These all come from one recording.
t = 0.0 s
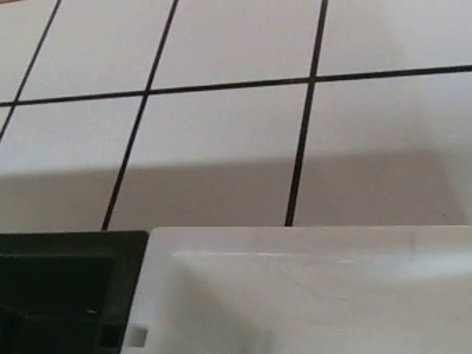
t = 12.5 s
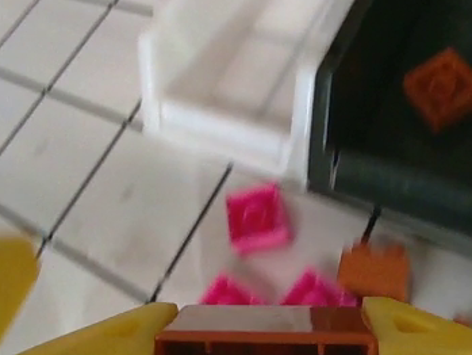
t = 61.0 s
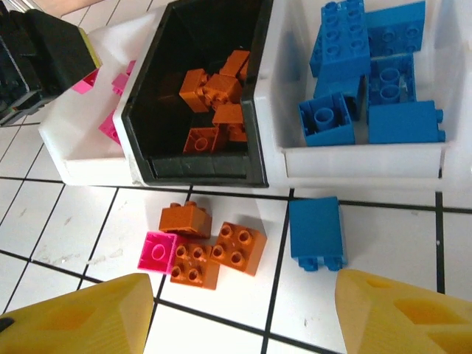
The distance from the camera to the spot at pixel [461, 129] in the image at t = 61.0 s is 0.150 m.
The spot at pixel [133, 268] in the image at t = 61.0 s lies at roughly 0.271 m from the camera.
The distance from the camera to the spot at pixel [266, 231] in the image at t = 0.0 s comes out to 0.159 m.
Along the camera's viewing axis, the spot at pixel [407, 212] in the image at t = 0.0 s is 0.231 m out.
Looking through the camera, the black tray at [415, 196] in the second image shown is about 0.257 m away.
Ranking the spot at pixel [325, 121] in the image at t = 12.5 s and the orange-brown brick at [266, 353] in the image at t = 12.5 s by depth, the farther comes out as the spot at pixel [325, 121] in the image at t = 12.5 s.
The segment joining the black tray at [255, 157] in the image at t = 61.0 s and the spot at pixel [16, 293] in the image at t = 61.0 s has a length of 0.318 m.
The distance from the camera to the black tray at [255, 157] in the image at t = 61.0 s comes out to 0.207 m.
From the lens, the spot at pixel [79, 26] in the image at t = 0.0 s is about 0.385 m away.
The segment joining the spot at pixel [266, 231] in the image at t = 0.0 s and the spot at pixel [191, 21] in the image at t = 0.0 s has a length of 0.220 m.
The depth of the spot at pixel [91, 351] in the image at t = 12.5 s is 0.075 m.
